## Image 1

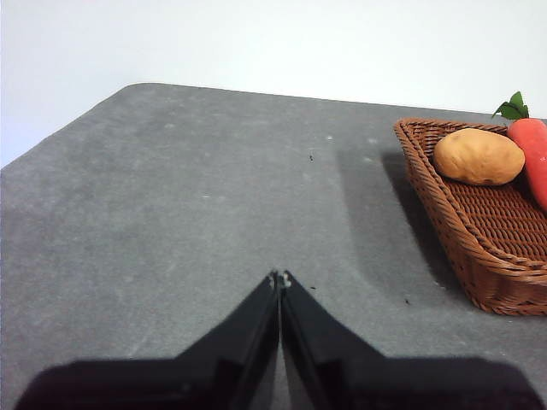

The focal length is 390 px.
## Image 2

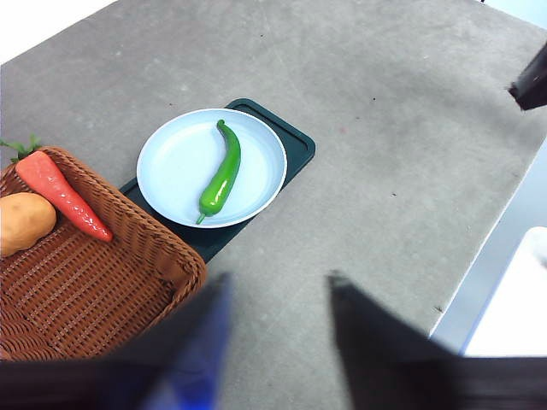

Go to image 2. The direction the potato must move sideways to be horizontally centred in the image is right.
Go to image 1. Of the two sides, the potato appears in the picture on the right.
